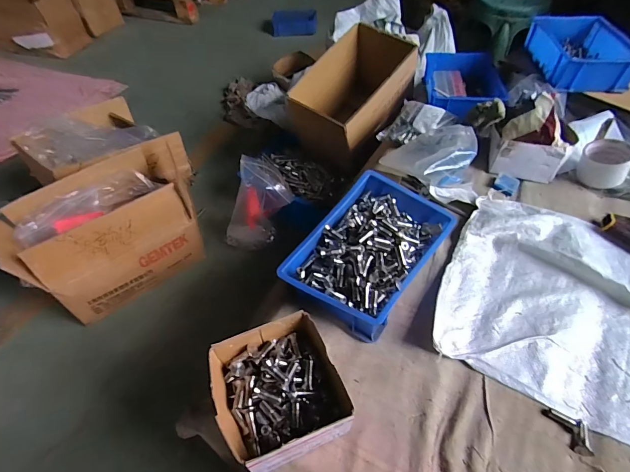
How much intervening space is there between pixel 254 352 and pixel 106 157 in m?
0.765

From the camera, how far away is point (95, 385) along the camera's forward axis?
805 millimetres

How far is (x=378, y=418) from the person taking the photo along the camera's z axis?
46.8cm

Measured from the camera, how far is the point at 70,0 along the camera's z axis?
215.3cm

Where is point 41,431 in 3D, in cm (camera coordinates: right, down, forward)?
(-56.3, 40.4, 74.4)

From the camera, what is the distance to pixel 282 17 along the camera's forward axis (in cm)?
219.8

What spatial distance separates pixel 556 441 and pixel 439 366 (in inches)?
6.18

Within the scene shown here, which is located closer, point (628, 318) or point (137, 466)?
point (628, 318)

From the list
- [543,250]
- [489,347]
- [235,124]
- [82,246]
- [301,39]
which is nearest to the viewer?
[489,347]

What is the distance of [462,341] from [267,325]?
286mm

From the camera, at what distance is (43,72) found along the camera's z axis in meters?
2.007

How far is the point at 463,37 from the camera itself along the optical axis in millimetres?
1771

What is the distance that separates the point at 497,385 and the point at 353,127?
2.173 ft

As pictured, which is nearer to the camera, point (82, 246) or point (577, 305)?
point (577, 305)

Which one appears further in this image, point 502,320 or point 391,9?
point 391,9

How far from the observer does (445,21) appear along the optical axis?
133.5cm

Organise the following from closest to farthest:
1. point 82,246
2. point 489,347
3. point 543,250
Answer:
point 489,347, point 543,250, point 82,246

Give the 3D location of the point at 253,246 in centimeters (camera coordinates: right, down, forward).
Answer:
(-18.1, 3.1, 106.5)

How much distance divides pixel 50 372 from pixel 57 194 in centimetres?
42.2

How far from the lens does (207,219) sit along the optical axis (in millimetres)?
1090

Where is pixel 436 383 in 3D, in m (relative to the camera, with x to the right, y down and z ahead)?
(0.168, 0.203, 0.492)

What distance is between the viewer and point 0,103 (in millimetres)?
1824

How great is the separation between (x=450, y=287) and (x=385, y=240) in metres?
0.134
